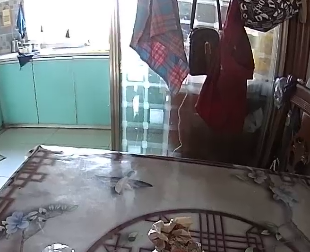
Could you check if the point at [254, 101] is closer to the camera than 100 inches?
yep
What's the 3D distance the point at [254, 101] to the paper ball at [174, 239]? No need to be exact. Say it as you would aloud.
thirty-seven inches
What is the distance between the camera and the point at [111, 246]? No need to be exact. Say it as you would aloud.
eighteen inches
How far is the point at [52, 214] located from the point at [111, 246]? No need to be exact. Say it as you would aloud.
six inches
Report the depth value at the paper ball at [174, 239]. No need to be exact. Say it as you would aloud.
sixteen inches
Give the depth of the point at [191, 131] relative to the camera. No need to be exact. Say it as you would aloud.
forty-nine inches
